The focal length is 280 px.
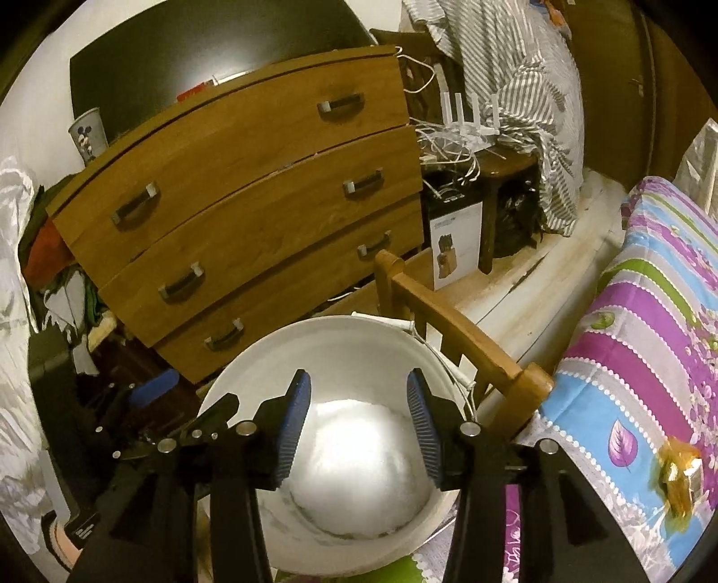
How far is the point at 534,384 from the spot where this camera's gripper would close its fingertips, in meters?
0.138

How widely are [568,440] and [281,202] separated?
0.538m

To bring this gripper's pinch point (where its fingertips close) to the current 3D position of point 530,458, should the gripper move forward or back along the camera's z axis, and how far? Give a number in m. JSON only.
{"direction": "back", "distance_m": 0.067}

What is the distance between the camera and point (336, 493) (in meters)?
0.284

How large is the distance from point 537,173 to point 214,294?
3.323 feet

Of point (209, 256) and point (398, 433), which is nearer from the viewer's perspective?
point (398, 433)

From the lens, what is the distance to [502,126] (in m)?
0.724

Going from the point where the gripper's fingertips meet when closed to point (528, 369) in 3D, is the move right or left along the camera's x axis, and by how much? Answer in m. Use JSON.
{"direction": "right", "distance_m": 0.128}

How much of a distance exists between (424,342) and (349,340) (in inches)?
3.25

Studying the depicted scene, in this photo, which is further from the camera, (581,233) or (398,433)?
(581,233)

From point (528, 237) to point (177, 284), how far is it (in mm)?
1141

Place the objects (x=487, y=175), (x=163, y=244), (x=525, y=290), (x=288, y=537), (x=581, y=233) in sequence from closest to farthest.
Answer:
1. (x=288, y=537)
2. (x=163, y=244)
3. (x=487, y=175)
4. (x=525, y=290)
5. (x=581, y=233)

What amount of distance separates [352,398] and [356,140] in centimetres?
47.4

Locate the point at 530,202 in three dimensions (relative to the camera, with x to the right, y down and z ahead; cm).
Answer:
(60.5, -37.2, 77.8)

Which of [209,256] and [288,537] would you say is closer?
[288,537]

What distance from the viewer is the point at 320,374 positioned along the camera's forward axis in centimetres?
31.2

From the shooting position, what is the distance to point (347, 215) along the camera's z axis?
1.849 feet

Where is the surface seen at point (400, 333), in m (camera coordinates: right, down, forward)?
(0.037, 0.022, 0.237)

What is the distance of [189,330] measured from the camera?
0.507m

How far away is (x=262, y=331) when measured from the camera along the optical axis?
0.620 meters

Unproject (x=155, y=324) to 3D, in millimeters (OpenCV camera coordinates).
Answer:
(-403, 32, 444)

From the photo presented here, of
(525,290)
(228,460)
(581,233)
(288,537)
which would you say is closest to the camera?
(228,460)

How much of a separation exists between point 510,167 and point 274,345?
82.9 cm

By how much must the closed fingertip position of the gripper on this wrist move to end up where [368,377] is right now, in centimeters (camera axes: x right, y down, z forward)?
(1.1, 4.5, 18.8)

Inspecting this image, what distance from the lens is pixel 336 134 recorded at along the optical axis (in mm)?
452

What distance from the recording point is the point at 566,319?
2.373 ft

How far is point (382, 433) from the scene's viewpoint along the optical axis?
0.332 m
